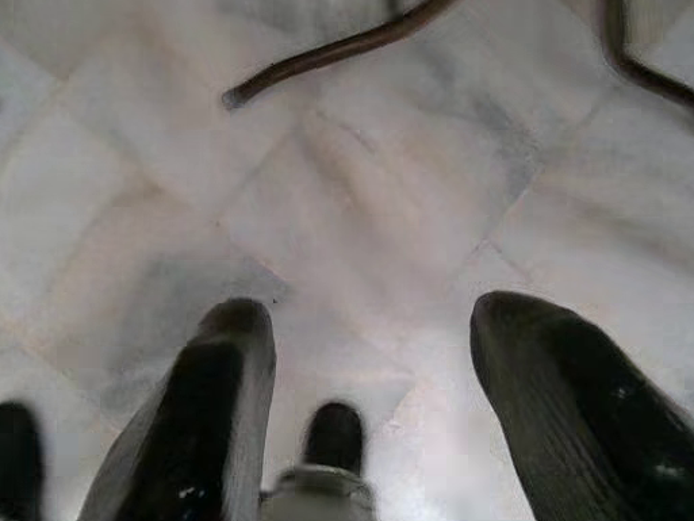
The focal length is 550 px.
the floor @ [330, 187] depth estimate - 0.67 m
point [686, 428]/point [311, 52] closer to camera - Point [686, 428]
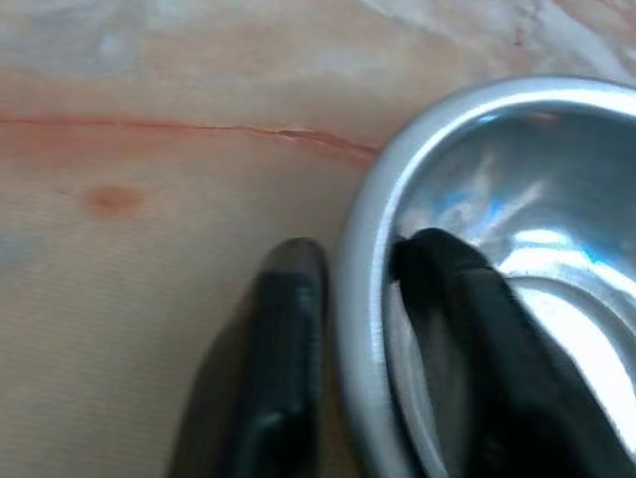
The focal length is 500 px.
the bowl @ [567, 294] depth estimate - 0.13 m
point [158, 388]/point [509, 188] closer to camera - Point [158, 388]
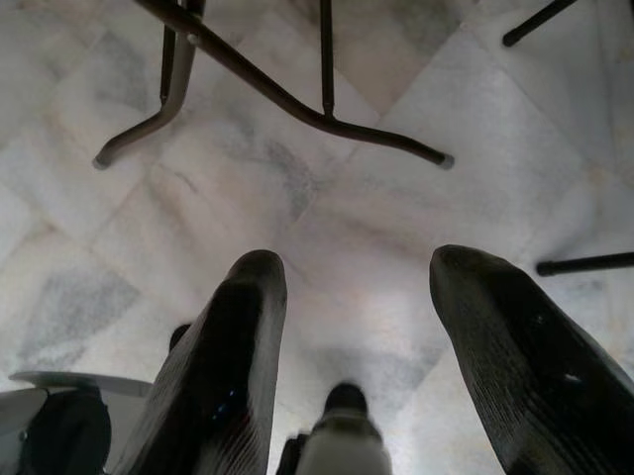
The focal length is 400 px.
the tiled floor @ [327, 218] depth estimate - 0.67 m
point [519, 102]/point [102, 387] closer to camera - Point [102, 387]
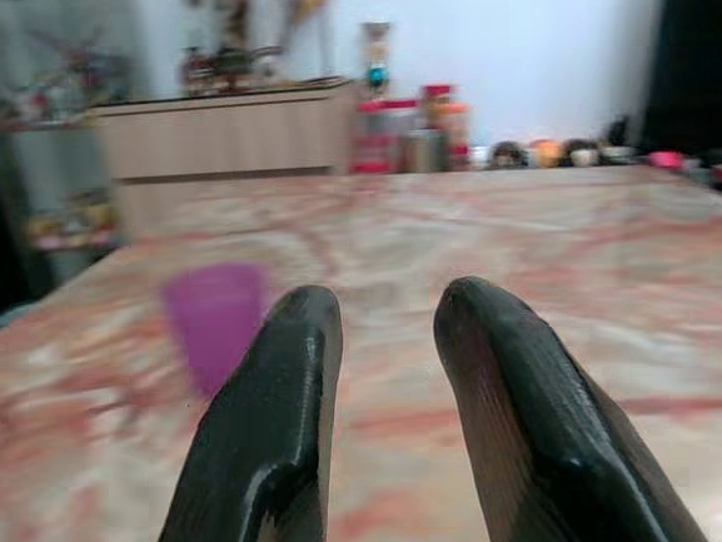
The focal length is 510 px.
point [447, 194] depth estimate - 0.84 m
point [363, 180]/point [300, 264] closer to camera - Point [300, 264]
